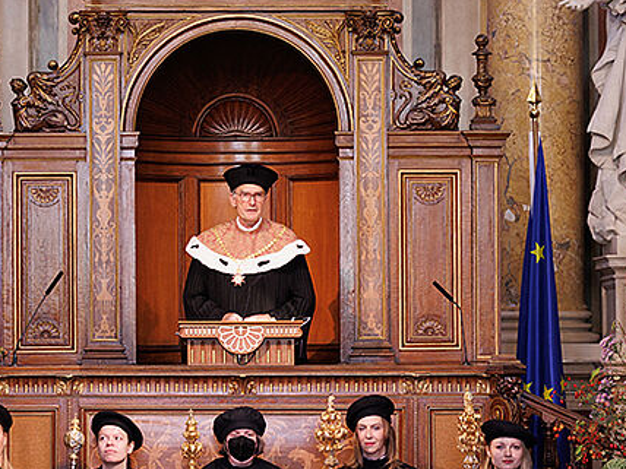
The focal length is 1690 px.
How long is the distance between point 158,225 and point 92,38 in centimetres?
170

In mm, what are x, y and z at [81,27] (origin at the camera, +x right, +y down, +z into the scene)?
(-1539, -1380, 11117)

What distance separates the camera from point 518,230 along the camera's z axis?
12.5m

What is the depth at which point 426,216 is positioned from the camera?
11.1 meters

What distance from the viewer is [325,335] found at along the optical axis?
1217 centimetres

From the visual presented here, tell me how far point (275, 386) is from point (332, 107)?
8.32 feet

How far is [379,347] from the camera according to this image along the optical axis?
10.9 meters

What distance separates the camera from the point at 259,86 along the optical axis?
12.3 meters

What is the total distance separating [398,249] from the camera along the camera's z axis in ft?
36.2

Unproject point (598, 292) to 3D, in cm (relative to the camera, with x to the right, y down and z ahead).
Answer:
(215, 44, 1285)

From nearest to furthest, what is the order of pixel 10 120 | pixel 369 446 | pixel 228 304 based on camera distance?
pixel 369 446
pixel 228 304
pixel 10 120

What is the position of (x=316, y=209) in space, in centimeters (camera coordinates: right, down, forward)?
(3, -18, 1234)

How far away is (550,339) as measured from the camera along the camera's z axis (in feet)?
37.0

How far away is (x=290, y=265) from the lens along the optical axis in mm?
11343

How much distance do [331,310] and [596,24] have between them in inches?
123

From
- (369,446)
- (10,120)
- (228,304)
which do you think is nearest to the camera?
(369,446)

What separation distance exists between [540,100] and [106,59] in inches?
118

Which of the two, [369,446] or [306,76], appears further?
[306,76]

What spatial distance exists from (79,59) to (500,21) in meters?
3.43

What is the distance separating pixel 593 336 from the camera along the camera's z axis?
12.6 m

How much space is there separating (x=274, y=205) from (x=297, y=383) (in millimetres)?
2344

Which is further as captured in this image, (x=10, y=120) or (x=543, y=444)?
(x=10, y=120)

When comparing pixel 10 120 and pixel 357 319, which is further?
pixel 10 120
